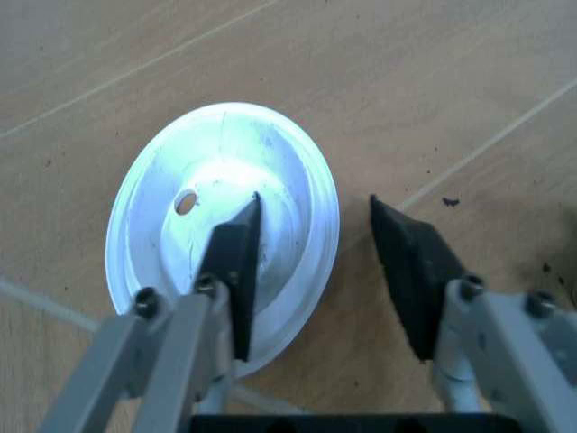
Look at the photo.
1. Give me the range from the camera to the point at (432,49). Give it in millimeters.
About 187 millimeters.
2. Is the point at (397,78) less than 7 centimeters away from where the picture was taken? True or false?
False.
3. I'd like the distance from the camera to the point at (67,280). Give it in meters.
About 0.143 meters.
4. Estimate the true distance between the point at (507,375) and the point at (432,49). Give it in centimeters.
About 17.1 centimeters.
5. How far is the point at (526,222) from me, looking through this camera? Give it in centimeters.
About 13.9 centimeters.
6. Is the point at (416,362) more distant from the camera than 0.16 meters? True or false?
False.
